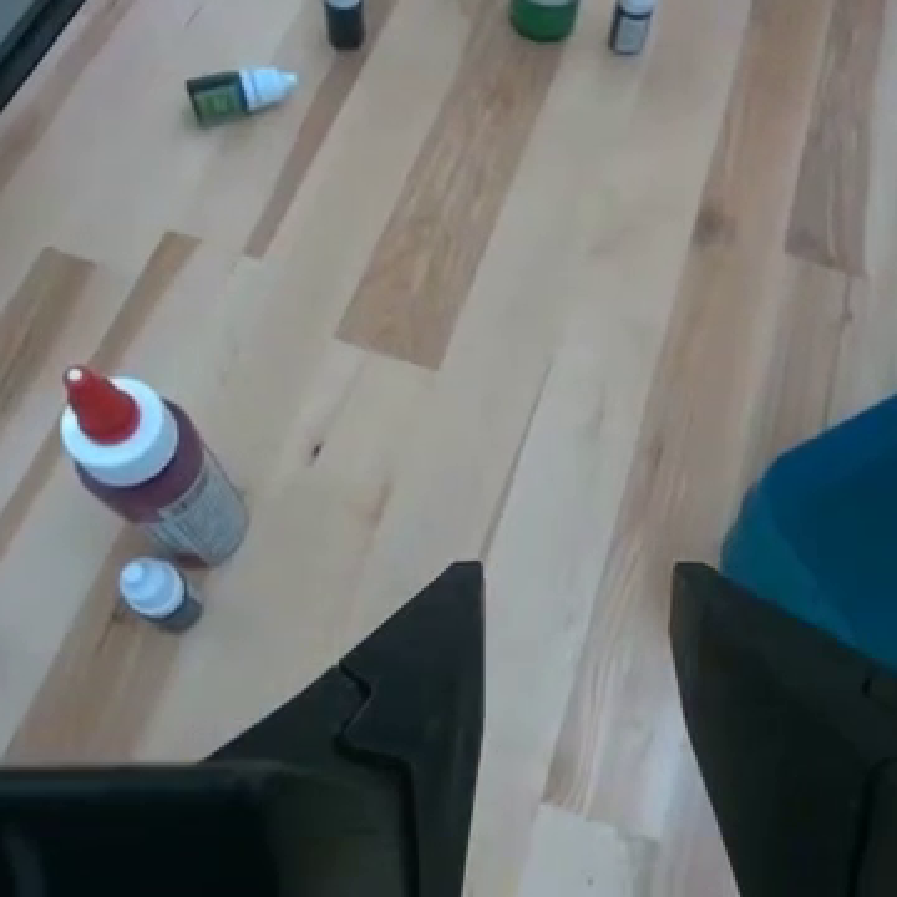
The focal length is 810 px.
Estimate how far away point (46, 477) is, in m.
0.306
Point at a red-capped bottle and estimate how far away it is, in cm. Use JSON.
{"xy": [153, 472], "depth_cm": 22.4}
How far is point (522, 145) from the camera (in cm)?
38.8
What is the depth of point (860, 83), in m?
0.426
